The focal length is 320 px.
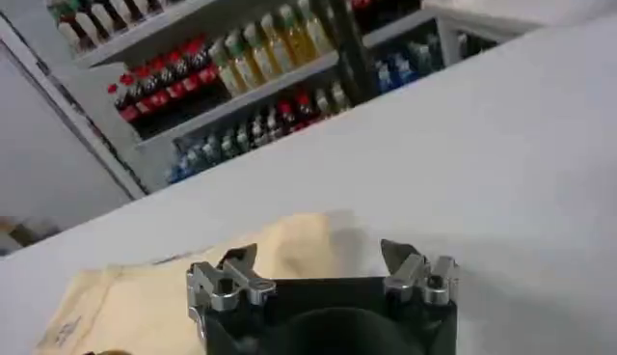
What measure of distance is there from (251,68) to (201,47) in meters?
0.203

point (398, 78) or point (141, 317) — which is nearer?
point (141, 317)

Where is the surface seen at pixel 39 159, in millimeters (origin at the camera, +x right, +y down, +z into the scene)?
(-1699, -149, 1963)

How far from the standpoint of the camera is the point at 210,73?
118.3cm

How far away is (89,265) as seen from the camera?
1.434 ft

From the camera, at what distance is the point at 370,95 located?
3.765 ft

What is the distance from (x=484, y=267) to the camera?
201 mm

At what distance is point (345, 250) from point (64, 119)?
7.166 feet

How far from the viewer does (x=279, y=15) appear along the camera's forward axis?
45.46 inches

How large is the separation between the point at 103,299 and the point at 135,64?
140.4 cm

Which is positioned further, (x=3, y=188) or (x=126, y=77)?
(x=3, y=188)

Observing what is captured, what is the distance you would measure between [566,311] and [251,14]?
1.496 meters

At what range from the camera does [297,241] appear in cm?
28.6

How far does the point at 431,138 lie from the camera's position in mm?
340

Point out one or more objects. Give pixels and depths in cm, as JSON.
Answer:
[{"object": "cream T-shirt", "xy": [145, 288], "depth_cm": 33.3}, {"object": "white worktop", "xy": [502, 173], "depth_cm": 25.9}]

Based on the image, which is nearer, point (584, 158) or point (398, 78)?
point (584, 158)

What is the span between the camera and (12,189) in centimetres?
207.2

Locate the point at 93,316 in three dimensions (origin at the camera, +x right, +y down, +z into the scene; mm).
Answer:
(-231, 140, 333)
